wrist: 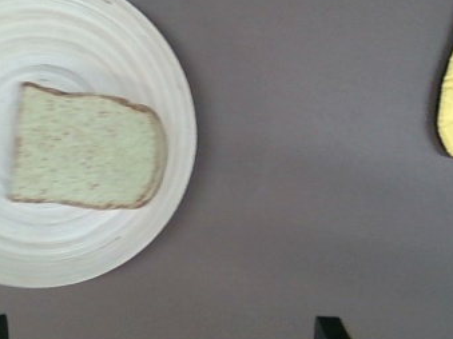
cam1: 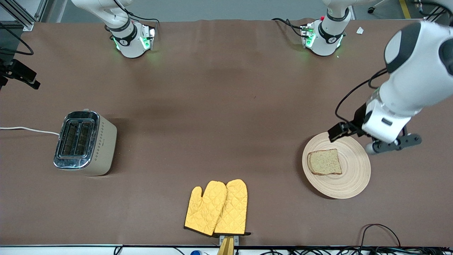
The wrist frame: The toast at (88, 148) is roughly 147 millimetres across.
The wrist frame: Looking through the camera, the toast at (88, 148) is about 499 millimetres away.
